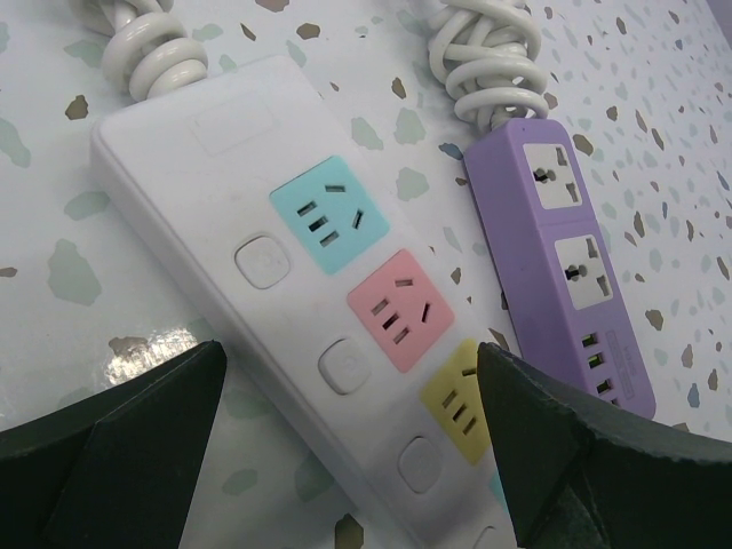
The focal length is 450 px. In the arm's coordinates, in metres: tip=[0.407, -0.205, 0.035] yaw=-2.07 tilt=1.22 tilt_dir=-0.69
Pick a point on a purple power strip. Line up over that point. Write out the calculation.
Purple power strip: pixel (583, 343)
Going straight down, the gripper lands at: (348, 351)
Gap right in the picture ≈ 0.123 m
Gap up in the picture ≈ 0.013 m
Picture right, in the arm's axes = (cos(yaw), sin(yaw)) = (cos(-2.07), sin(-2.07)) = (-0.479, -0.878)
Picture up, in the arm's axes = (-sin(yaw), cos(yaw)) = (0.878, -0.479)
Move = gap right · picture right + gap up · picture up = 0.123 · (-0.479, -0.878) + 0.013 · (0.878, -0.479) = (-0.048, -0.114) m
Target = tip + move = (0.407, -0.205) + (-0.048, -0.114) = (0.359, -0.319) m
Length of the move = √((-0.048)² + (-0.114)²) = 0.124 m
Lined up before the move (within 0.02 m)? 0.124 ≥ 0.02, so no
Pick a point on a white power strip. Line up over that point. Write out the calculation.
White power strip: pixel (235, 174)
Going straight down, the gripper lands at: (348, 351)
Gap right in the picture ≈ -0.044 m
Gap up in the picture ≈ 0.051 m
Picture right, in the arm's axes = (cos(yaw), sin(yaw)) = (cos(-2.07), sin(-2.07)) = (-0.479, -0.878)
Picture up, in the arm's axes = (-sin(yaw), cos(yaw)) = (0.878, -0.479)
Move = gap right · picture right + gap up · picture up = -0.044 · (-0.479, -0.878) + 0.051 · (0.878, -0.479) = (0.066, 0.014) m
Target = tip + move = (0.407, -0.205) + (0.066, 0.014) = (0.473, -0.191) m
Length of the move = √(0.066² + 0.014²) = 0.067 m
Lined up before the move (within 0.02 m)? 0.067 ≥ 0.02, so no
